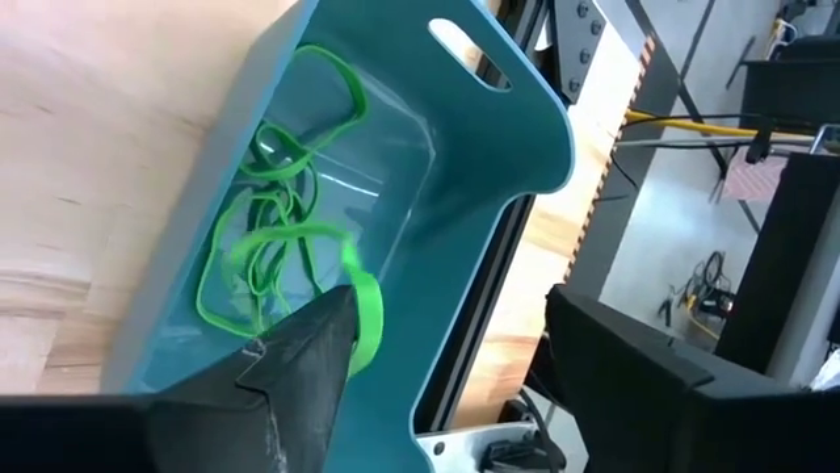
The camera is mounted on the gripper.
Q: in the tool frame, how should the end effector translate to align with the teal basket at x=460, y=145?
1.3 cm right, 1.9 cm up.
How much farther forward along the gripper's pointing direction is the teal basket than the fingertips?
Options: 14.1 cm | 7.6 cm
14.1 cm
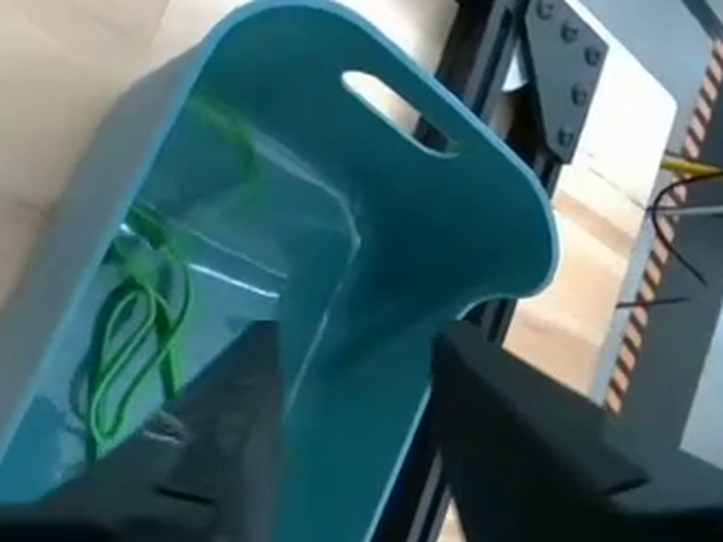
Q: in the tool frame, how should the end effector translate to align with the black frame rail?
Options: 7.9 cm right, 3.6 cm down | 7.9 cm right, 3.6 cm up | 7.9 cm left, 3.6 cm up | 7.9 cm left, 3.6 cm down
7.9 cm right, 3.6 cm up
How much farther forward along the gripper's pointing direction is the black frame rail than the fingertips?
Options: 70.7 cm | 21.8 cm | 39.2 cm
21.8 cm
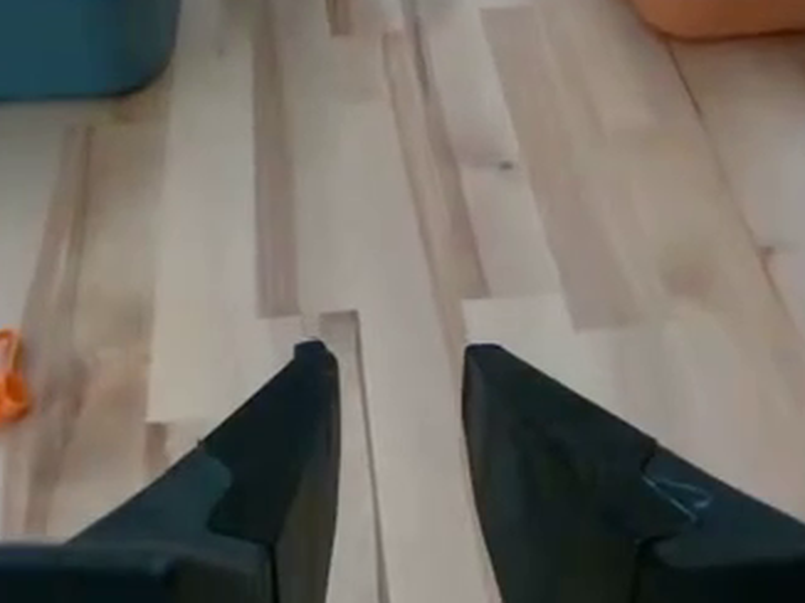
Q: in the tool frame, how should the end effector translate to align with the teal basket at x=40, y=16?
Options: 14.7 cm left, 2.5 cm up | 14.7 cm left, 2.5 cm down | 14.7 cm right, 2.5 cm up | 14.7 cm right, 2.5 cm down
14.7 cm left, 2.5 cm up
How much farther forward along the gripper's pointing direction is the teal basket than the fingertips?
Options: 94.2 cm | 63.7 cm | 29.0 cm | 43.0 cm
29.0 cm
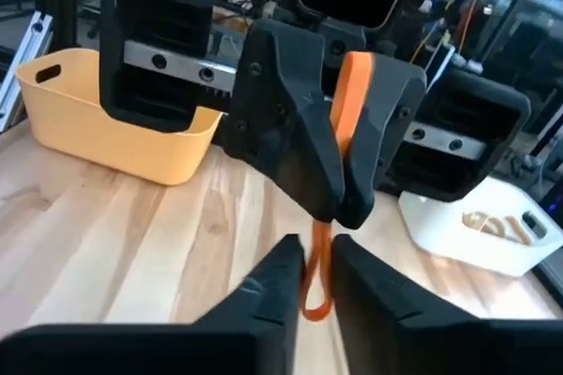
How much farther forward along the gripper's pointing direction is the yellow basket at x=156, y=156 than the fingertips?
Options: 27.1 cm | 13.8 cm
27.1 cm
